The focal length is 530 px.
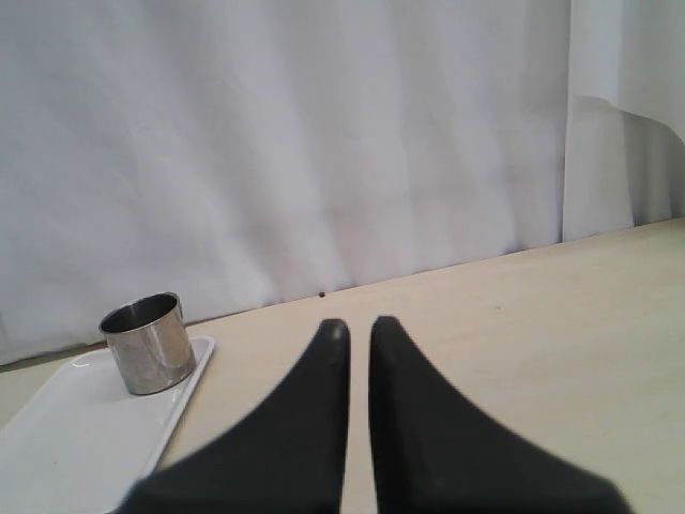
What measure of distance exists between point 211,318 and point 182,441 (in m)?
0.26

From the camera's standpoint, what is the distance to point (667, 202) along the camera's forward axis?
76.5cm

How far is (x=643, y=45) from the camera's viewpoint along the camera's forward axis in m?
0.65

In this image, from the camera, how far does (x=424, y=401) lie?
8.0 cm

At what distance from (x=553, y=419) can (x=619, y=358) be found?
109 mm

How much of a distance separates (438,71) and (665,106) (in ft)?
0.92

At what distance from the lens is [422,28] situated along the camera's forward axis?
24.98 inches

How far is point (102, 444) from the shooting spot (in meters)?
0.52

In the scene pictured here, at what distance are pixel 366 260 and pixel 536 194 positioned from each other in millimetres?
253

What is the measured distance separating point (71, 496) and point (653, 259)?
685 millimetres

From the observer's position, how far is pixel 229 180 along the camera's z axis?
67.5 cm

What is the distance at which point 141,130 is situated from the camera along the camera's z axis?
0.64 m

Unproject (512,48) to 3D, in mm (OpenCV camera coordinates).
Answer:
(210, -232, 658)

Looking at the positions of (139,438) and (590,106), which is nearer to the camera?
(139,438)

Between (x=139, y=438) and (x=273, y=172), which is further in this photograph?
(x=273, y=172)

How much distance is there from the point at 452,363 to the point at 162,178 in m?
0.41

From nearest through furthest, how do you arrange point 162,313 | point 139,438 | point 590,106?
point 139,438 → point 162,313 → point 590,106

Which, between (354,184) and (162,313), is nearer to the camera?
(162,313)

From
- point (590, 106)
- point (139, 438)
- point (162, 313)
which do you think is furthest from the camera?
point (590, 106)

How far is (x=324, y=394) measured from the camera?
0.08 meters

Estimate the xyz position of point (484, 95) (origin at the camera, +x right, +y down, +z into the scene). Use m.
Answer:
(0.181, -0.178, 0.675)

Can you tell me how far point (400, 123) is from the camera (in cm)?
67.4

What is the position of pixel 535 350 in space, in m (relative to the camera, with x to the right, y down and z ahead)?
(0.194, 0.115, 0.531)
